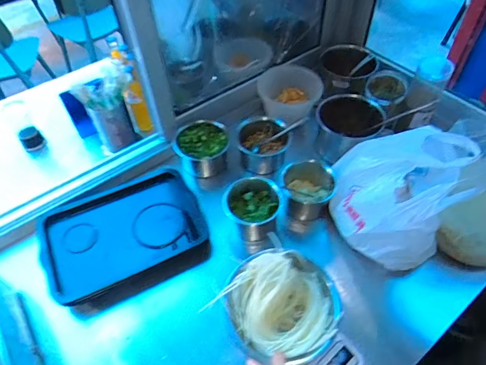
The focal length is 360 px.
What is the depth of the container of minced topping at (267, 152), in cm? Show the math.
Endpoints: (264, 116), (264, 175)
True span ~ 14.6 cm
Span in the image = 175 - 116 = 59 px
Distance from the camera = focal length * true span / span in the image = 360 * 14.6 / 59 = 89.1 cm
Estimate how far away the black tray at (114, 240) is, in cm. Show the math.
Endpoints: (45, 272), (201, 211)
True span ~ 35.8 cm
Span in the image = sqrt((201 - 45)**2 + (272 - 211)**2) = 168 px
Distance from the camera = focal length * true span / span in the image = 360 * 35.8 / 168 = 76.7 cm
